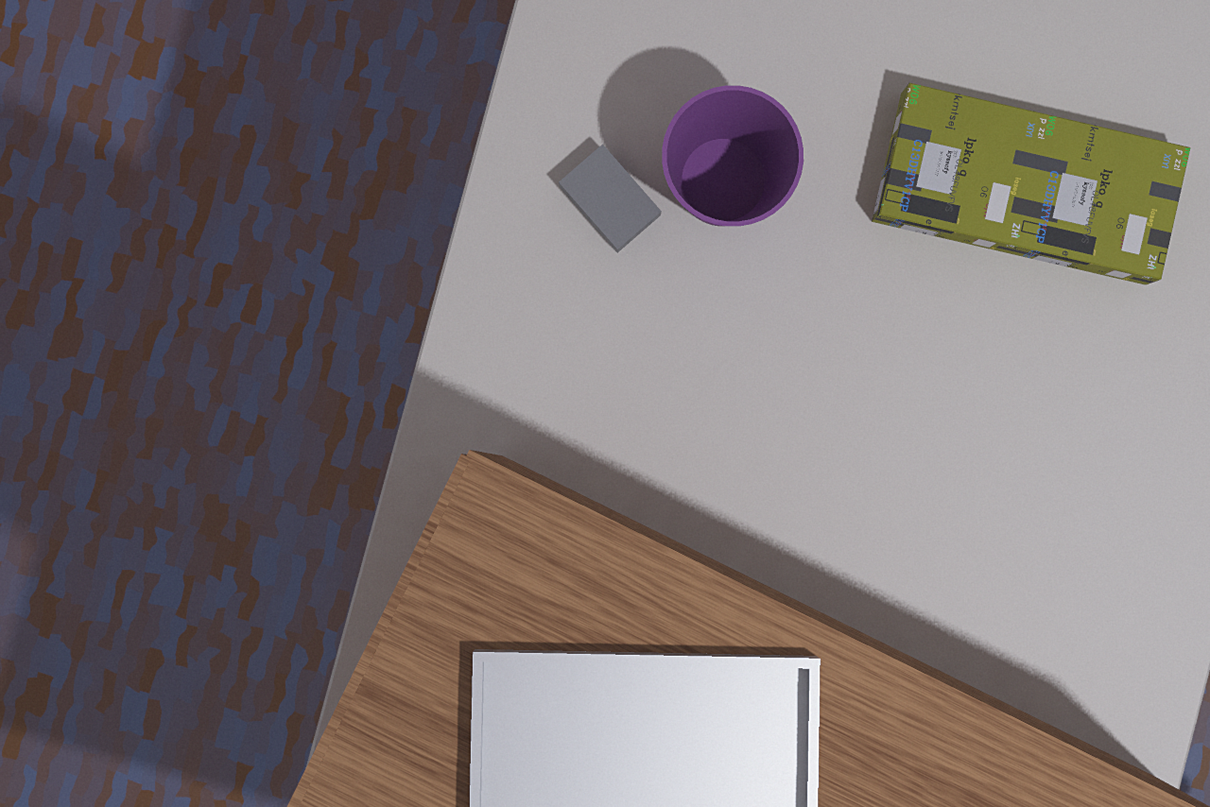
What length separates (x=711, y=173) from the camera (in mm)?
1292

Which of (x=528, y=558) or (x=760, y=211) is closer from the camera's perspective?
(x=528, y=558)

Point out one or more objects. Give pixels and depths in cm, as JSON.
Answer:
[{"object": "block", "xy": [610, 198], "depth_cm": 127.4}]

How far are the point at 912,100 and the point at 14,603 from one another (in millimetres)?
1253

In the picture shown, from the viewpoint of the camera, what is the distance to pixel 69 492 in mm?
2111

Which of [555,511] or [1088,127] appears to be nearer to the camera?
[555,511]

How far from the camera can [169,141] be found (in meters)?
2.12

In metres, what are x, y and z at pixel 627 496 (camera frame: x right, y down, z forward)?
(0.015, 0.061, 1.289)

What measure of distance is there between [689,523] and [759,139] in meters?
0.25

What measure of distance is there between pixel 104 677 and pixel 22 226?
0.49 metres

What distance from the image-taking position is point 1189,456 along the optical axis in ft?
4.23

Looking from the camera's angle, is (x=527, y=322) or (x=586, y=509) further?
(x=527, y=322)

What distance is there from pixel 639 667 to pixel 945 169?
17.55 inches

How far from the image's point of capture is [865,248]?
4.247 ft

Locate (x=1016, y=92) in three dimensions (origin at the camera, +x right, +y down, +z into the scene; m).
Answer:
(0.271, -0.205, 1.298)

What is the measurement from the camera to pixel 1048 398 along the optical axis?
4.235 feet

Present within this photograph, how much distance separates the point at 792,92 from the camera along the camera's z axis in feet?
4.26

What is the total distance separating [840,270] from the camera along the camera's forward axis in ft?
4.25
